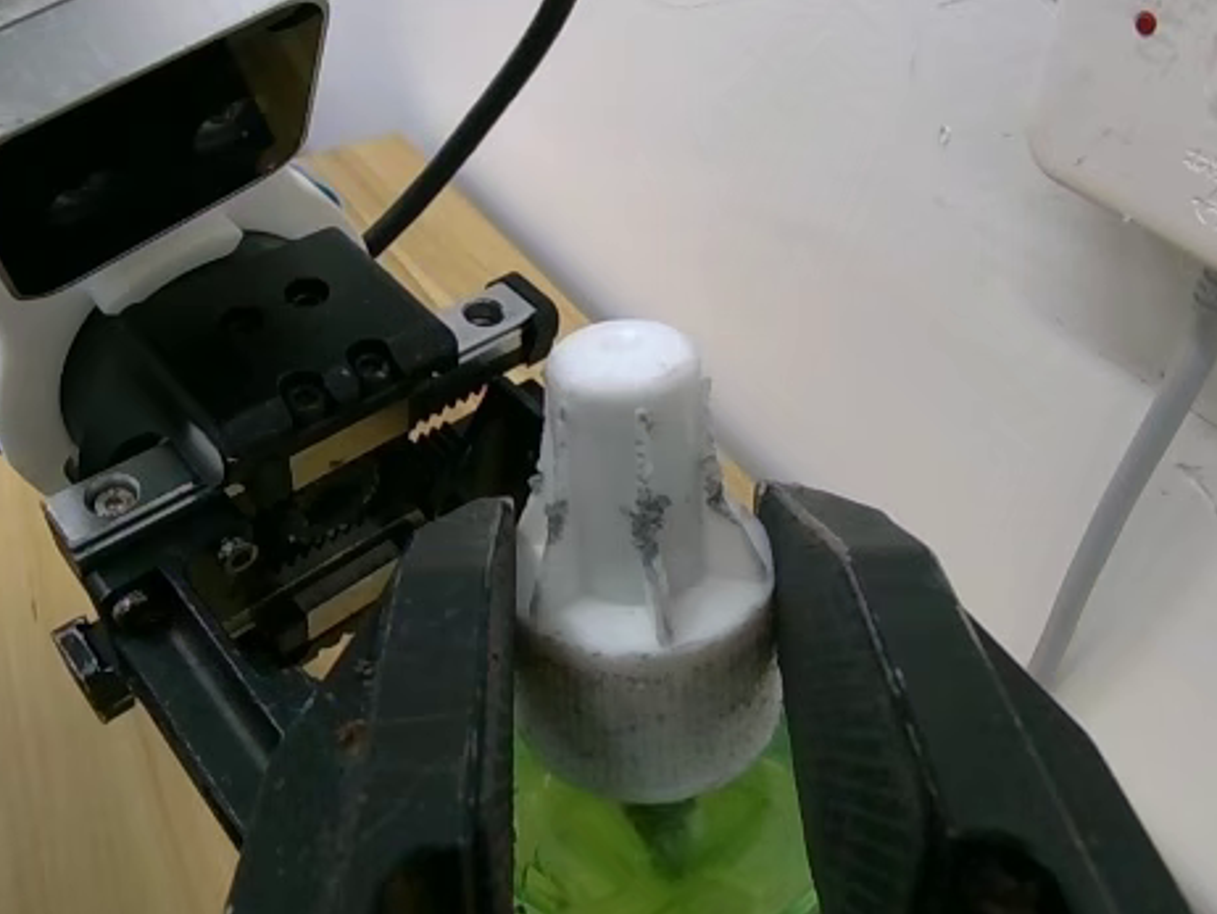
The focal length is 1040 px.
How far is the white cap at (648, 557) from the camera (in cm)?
9.5
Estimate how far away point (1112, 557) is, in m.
0.277
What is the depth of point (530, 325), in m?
0.153
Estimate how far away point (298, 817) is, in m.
0.062
